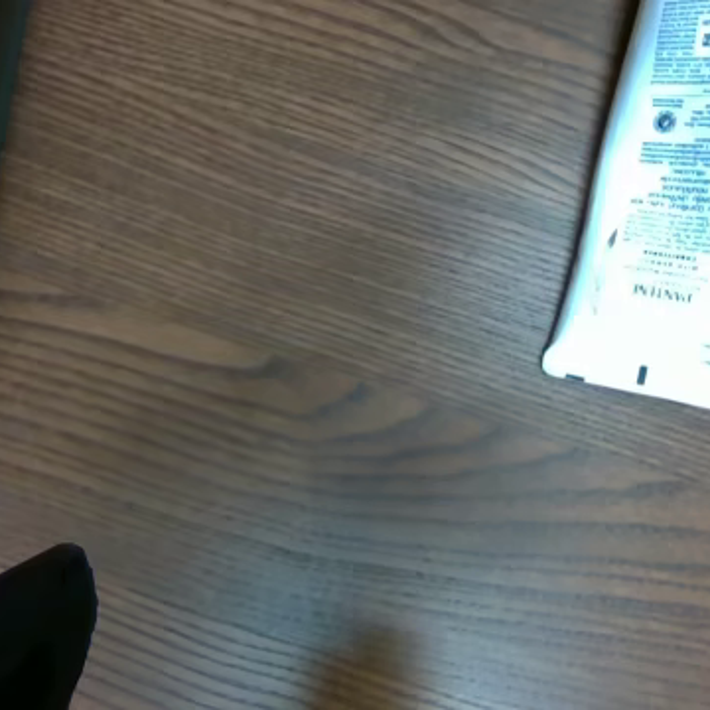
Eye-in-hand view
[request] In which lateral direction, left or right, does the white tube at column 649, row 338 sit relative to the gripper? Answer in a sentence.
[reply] From the hand's current position, the white tube at column 649, row 338 is to the right.
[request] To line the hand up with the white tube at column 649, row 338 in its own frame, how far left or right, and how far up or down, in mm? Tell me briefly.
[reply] Go 87 mm right and 27 mm down.
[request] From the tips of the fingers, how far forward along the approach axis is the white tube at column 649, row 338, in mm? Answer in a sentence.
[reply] The gripper's remaining advance to be level with the white tube at column 649, row 338 is 148 mm.
